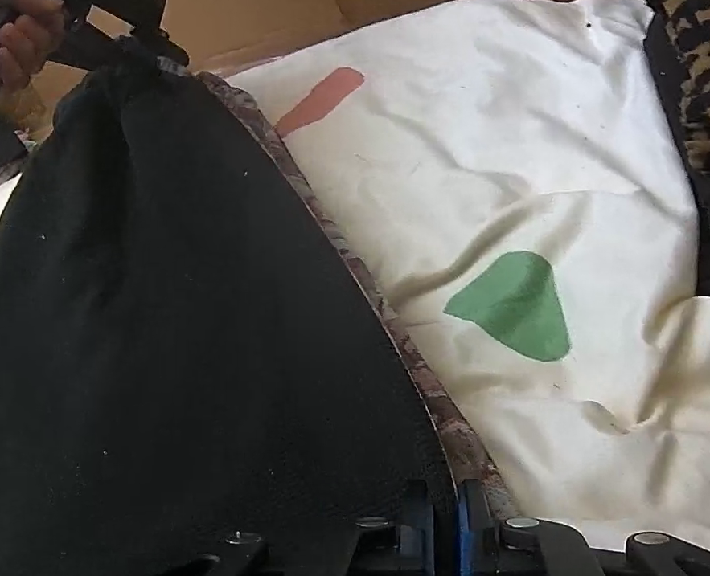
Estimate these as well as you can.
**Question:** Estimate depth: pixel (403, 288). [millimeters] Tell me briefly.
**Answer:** The camera is 253 mm from pixel (403, 288).

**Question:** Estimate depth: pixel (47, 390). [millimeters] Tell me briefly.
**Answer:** The camera is 244 mm from pixel (47, 390).

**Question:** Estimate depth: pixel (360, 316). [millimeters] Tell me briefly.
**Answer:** The camera is 189 mm from pixel (360, 316).

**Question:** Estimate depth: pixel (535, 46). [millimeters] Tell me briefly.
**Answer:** The camera is 321 mm from pixel (535, 46).

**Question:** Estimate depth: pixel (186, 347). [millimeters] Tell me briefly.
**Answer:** The camera is 221 mm from pixel (186, 347).

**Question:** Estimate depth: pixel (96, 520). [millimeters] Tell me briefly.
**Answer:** The camera is 198 mm from pixel (96, 520).

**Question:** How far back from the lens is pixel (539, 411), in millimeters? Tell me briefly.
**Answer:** Looks like 177 mm.

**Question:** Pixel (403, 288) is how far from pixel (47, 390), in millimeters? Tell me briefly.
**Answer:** roughly 168 mm

